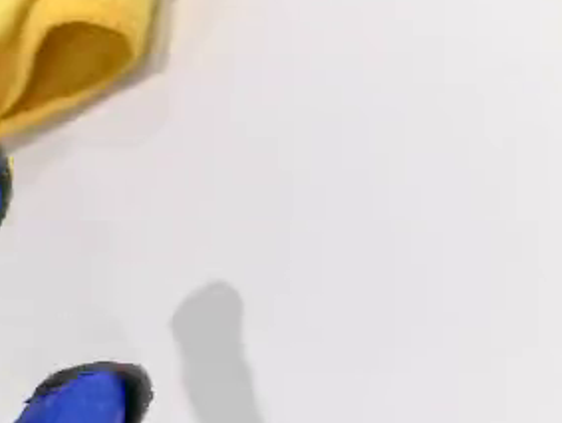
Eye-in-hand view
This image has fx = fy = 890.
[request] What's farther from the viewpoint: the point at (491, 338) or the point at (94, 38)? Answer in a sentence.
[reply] The more distant is the point at (94, 38).
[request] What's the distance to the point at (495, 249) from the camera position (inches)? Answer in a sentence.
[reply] The depth is 6.6 inches.
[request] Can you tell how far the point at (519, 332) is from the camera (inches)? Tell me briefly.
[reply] 6.5 inches.
